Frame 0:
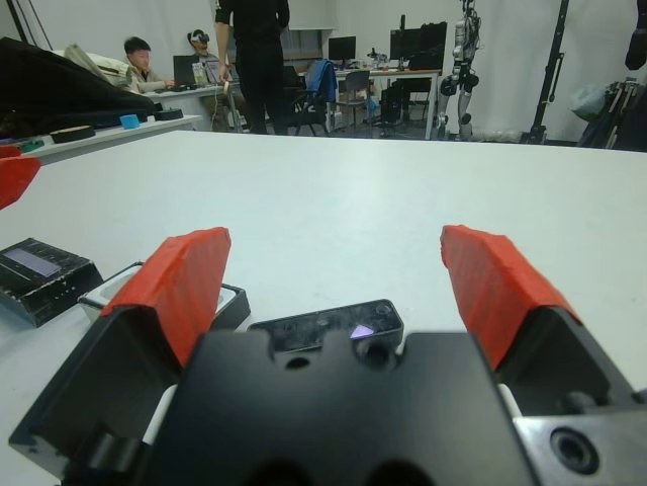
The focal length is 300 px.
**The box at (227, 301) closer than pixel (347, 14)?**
yes

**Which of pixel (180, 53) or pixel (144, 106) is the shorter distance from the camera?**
pixel (144, 106)

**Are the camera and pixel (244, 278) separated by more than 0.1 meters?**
yes

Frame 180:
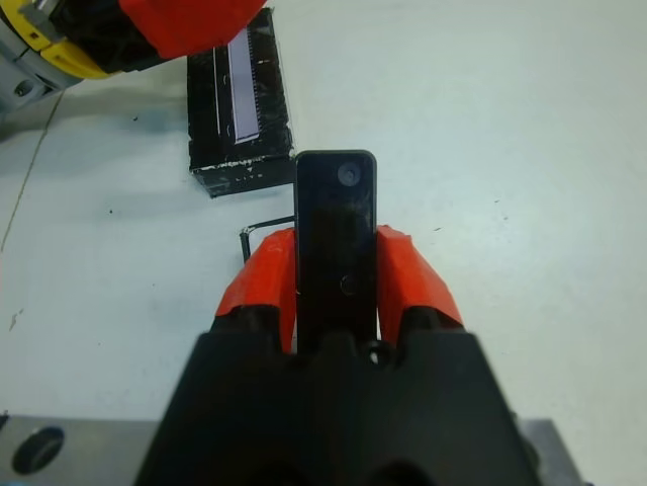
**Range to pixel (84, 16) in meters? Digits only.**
0.12

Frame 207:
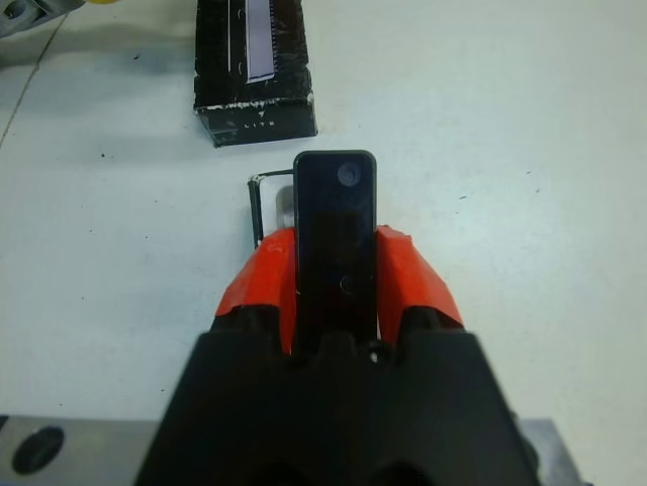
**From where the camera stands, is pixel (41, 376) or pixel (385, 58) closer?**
pixel (41, 376)

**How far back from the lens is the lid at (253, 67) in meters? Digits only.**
0.14

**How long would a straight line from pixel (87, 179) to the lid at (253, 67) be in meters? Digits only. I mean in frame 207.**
0.10

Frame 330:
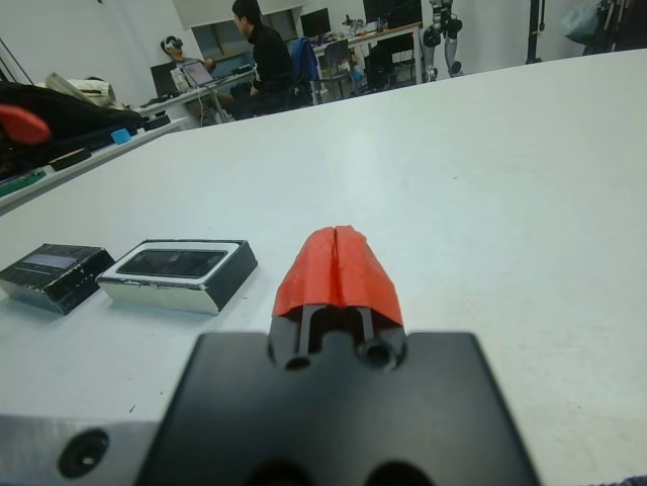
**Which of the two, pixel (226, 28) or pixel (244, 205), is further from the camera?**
pixel (226, 28)

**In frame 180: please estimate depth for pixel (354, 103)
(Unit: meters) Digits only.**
0.19

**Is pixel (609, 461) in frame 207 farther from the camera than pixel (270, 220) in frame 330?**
no

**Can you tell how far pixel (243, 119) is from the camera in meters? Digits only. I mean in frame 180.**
0.16

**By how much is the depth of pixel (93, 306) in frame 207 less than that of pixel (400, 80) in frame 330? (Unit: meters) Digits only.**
3.12

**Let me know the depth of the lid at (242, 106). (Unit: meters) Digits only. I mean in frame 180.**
0.16

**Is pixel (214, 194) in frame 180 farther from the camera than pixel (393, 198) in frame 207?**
yes

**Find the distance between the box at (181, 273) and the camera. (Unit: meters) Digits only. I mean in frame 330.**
0.19

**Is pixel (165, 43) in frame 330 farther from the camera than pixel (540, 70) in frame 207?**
yes

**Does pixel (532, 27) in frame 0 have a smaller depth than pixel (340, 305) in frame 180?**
no

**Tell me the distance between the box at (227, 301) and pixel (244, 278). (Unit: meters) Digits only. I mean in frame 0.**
0.06

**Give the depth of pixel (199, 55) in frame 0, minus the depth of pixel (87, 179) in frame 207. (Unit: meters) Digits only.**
2.86

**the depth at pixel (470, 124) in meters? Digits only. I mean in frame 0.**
2.67

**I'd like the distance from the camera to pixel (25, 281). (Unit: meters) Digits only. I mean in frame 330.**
0.23

